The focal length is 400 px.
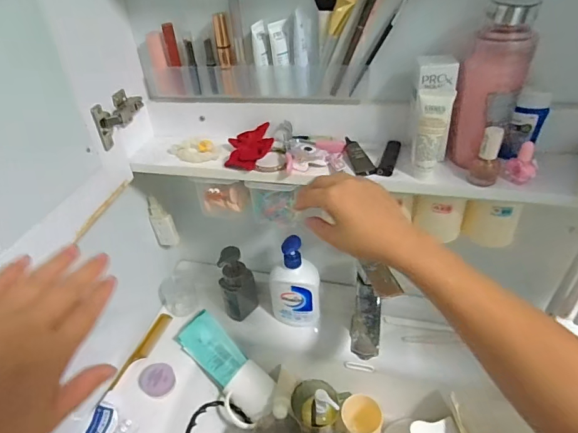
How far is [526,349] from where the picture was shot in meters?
0.29

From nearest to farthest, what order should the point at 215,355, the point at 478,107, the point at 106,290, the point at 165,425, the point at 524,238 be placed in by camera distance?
the point at 106,290
the point at 478,107
the point at 524,238
the point at 165,425
the point at 215,355

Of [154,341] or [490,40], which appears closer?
[490,40]

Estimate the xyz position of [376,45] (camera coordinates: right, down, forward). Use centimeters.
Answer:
(10.8, -21.3, 51.3)

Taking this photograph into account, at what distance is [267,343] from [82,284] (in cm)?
57.8

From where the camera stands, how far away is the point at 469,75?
467mm

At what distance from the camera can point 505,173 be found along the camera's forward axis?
1.622ft

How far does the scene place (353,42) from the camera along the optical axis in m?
0.51

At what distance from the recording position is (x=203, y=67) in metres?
0.57

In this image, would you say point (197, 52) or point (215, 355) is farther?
point (215, 355)

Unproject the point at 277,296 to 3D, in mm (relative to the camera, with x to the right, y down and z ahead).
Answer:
(-23, 144, 723)

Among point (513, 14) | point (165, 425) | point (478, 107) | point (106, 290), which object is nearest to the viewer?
point (106, 290)

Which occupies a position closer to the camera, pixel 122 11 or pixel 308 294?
pixel 122 11

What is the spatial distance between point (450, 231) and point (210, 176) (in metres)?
0.34

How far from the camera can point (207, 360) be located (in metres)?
0.72

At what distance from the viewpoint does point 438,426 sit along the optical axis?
0.64 m

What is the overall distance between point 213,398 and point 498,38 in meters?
0.69

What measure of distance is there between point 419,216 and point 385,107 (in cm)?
15.8

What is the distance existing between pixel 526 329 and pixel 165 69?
21.13 inches

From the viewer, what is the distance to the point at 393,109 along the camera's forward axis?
0.56 m

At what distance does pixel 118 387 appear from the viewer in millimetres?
648

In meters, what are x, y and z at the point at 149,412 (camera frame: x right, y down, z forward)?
(-0.225, 0.315, 0.631)
